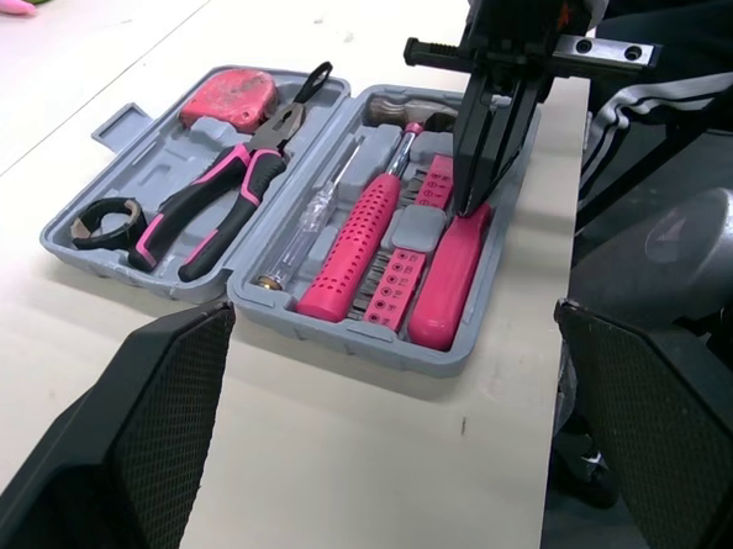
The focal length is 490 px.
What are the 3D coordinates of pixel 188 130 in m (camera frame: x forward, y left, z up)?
(0.345, 0.130, 0.105)

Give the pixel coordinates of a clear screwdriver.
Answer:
[305, 225]

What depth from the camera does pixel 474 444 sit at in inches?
7.61

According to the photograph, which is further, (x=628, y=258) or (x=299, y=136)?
(x=628, y=258)

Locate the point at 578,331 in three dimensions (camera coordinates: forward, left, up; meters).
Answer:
(0.097, -0.043, -0.011)

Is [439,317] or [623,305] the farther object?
[623,305]

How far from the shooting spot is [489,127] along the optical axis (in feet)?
0.77

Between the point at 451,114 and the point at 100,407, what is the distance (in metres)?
0.29

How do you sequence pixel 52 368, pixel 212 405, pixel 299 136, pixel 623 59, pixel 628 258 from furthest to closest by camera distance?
pixel 628 258 → pixel 299 136 → pixel 52 368 → pixel 623 59 → pixel 212 405

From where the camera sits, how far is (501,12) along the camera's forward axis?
202mm

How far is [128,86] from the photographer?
0.43 meters

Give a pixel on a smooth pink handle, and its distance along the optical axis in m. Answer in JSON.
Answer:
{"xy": [453, 274], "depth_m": 0.226}

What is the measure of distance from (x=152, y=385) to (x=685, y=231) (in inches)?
14.75

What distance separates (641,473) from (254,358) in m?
0.18

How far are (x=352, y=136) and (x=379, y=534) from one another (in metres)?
0.23

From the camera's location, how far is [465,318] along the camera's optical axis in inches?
8.23

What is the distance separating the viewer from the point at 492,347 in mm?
221

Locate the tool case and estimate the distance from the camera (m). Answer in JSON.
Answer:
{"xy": [164, 163], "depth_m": 0.325}

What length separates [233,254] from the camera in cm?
25.2

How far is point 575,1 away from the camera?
0.21 meters
